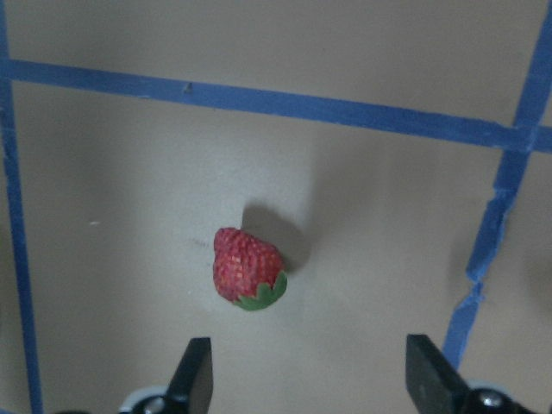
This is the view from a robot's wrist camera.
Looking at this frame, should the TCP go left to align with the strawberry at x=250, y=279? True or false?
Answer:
True.
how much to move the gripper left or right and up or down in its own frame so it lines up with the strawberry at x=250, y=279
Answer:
2.4 cm to the left, 2.5 cm up.
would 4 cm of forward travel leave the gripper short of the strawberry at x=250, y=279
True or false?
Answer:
False.
